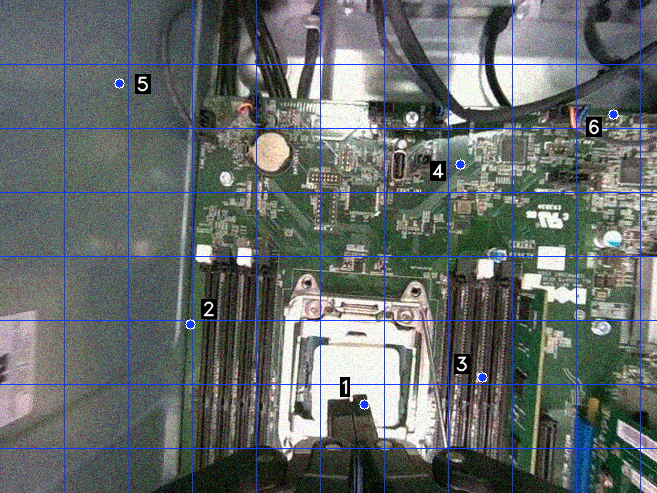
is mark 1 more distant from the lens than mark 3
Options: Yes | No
No
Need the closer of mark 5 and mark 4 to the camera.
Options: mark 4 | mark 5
mark 5
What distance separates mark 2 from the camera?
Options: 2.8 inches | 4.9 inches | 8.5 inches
8.5 inches
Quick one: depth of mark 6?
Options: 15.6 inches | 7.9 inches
7.9 inches
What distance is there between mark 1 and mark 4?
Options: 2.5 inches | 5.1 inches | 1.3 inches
5.1 inches
